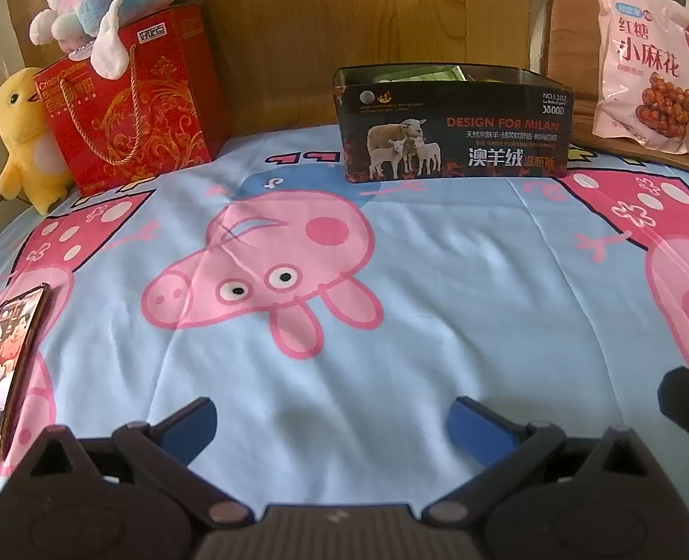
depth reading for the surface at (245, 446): 14 cm.
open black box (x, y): (453, 123)
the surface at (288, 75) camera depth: 43 cm.
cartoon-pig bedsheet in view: Yes.
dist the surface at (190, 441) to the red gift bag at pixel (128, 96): 39 cm.
